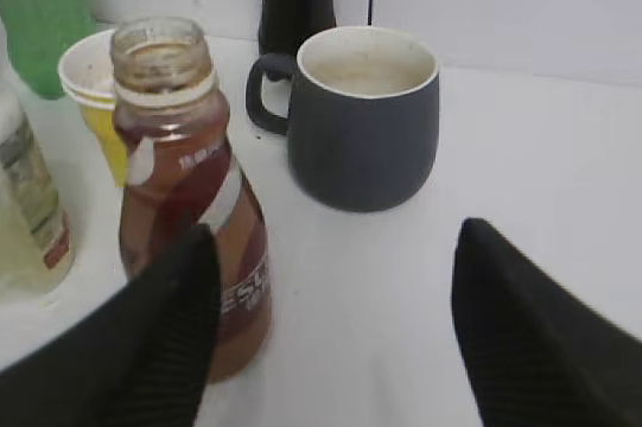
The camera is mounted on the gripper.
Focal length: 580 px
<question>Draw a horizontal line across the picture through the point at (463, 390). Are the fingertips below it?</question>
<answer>No.</answer>
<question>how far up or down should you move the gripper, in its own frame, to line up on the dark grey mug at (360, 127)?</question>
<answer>3.9 cm down.</answer>
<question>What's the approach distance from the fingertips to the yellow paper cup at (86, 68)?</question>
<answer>20.0 cm.</answer>
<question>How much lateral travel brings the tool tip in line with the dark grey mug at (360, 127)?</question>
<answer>1.3 cm to the right.</answer>
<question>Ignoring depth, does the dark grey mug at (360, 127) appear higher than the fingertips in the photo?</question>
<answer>Yes.</answer>
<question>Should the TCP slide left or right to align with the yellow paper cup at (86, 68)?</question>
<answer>Left.</answer>
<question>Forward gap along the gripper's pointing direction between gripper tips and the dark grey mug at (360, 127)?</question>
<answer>17.1 cm.</answer>
